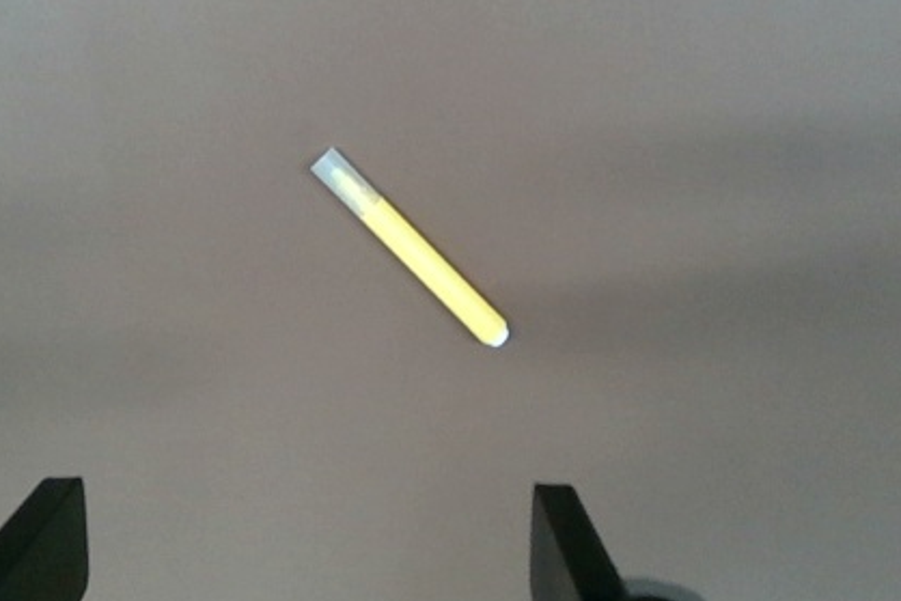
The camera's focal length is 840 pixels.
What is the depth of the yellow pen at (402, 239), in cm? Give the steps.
Real size ≈ 13.2 cm
Opposite edges: (321, 157), (503, 341)
Apparent size = √((503 − 321)² + (341 − 157)²) = 259 px
Distance from the camera = focal length × real size ÷ apparent size = 840 × 13.2 ÷ 259 = 42.8 cm
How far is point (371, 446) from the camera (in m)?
0.452
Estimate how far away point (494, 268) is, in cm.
42.8
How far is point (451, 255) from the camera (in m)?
0.427
